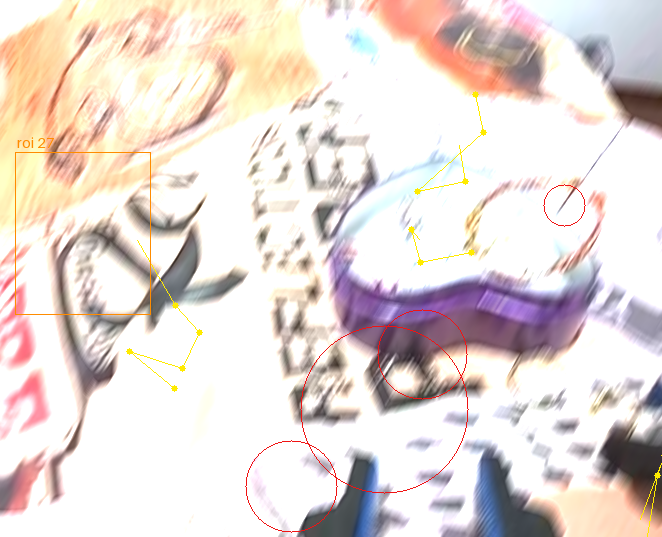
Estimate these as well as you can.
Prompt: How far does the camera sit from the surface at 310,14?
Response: 0.544 m

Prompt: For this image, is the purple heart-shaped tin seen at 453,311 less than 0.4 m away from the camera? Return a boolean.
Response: True

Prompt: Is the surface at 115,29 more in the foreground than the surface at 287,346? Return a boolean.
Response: False

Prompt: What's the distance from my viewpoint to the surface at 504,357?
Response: 0.169 m

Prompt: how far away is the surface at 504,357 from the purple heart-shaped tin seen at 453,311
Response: 0.032 m

